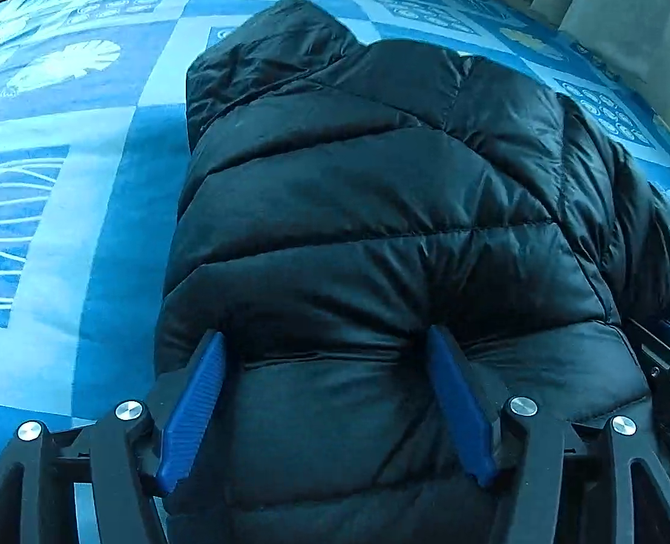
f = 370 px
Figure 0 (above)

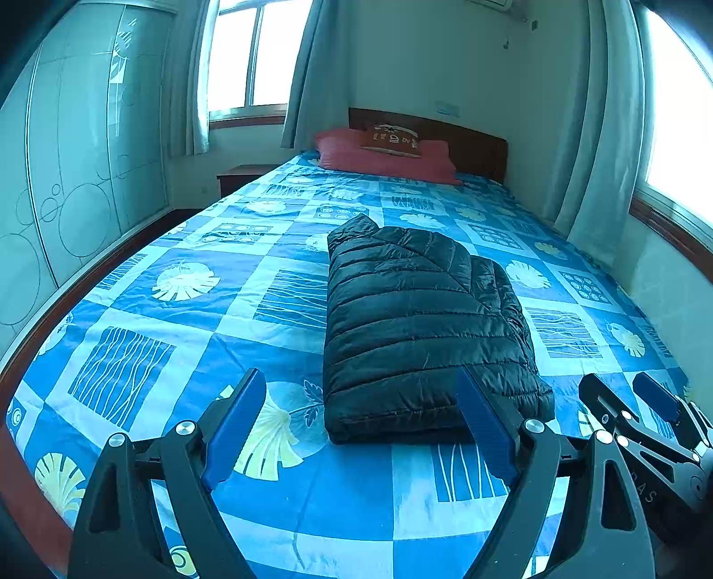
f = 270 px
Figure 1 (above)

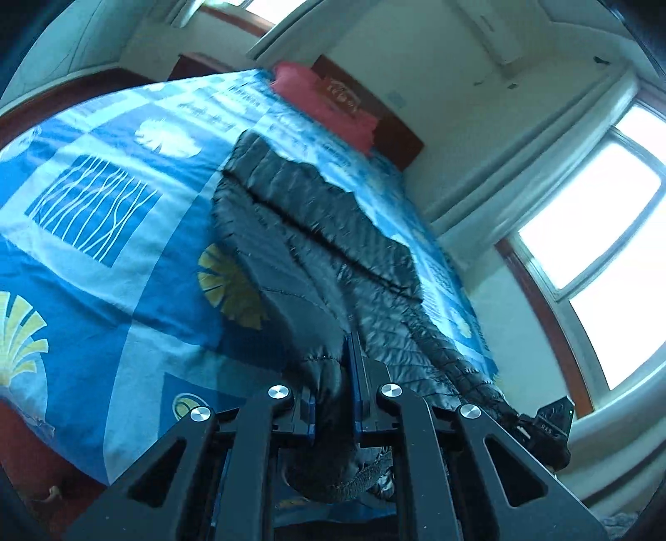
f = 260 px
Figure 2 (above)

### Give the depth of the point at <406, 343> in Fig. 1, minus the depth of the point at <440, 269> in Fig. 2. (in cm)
-71.3 cm

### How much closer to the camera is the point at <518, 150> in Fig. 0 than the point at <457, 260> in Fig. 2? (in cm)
95.9 cm

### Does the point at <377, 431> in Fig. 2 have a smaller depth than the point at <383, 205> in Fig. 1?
yes

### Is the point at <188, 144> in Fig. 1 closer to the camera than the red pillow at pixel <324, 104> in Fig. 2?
no

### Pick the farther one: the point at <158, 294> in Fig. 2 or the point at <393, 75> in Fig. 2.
the point at <393, 75> in Fig. 2

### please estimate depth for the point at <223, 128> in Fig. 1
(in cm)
163.0 cm

